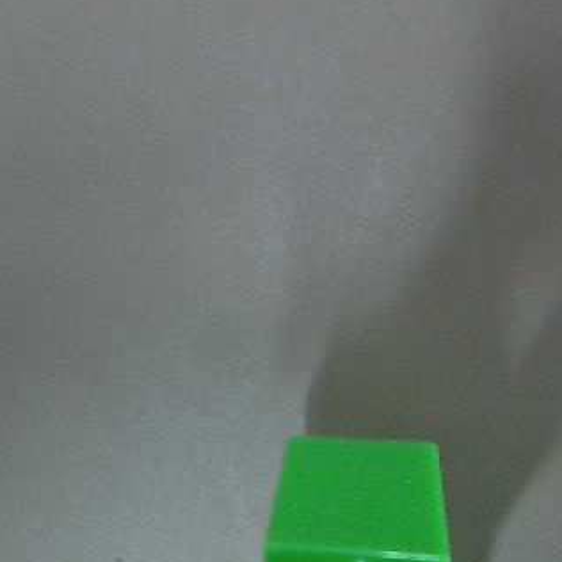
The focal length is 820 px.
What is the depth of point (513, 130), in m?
0.170
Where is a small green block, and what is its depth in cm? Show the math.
Location: (356, 534)
Edge pixels: (271, 525), (445, 525)
Apparent span = 445 − 271 = 174 px
True span ≈ 2.9 cm
Distance from the camera = focal length × true span / apparent span = 820 × 2.9 / 174 = 13.7 cm
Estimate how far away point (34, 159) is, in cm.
18.9
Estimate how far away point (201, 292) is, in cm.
18.7
